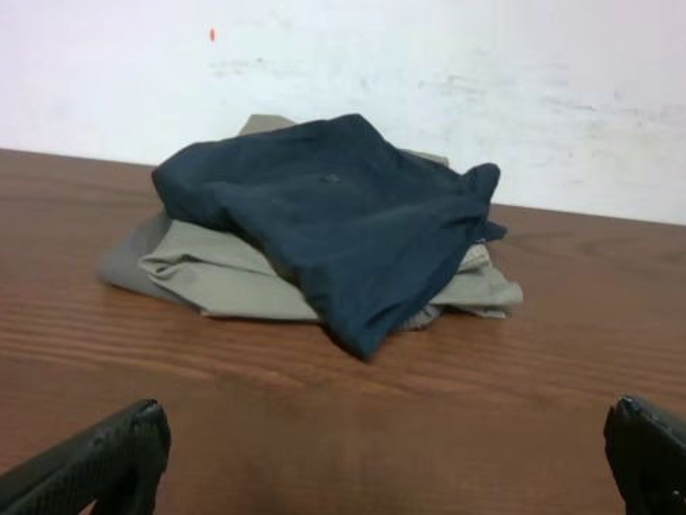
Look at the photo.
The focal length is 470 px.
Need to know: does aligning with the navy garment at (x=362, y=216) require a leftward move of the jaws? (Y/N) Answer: Y
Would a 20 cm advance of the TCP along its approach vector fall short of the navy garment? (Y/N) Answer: Y
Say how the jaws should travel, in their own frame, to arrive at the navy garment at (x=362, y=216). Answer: 2.3 cm left, then 6.7 cm down, then 29.1 cm forward
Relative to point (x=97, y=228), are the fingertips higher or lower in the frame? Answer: lower
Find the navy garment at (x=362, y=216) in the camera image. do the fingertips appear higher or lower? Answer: lower
